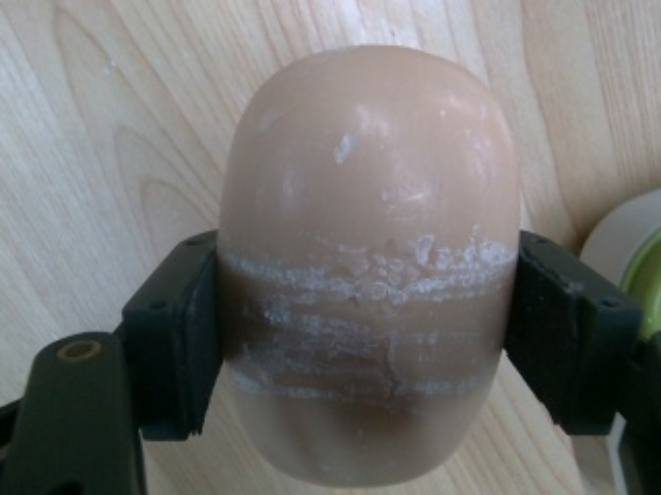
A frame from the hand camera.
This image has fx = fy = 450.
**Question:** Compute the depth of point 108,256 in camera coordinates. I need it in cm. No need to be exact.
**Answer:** 13

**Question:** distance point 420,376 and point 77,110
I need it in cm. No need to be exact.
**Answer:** 11

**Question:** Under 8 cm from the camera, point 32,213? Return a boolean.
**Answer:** False

